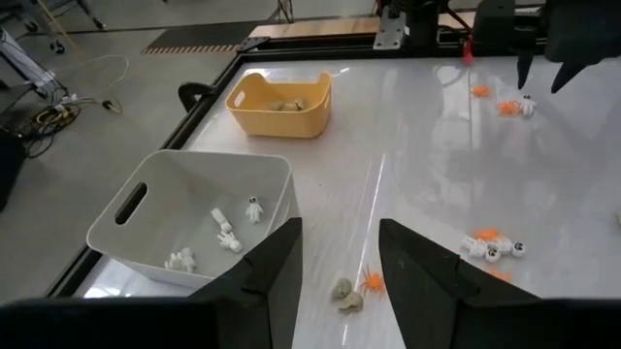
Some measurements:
The vertical direction in the image that takes the gripper away from the skull at [343, 293] is up.
The displacement taking the skull at [343, 293] to the orange spider at [372, 282], expressed in the camera's left/right, up/down and forward/back, is 2.9 cm right, 0.7 cm up and 0.9 cm forward.
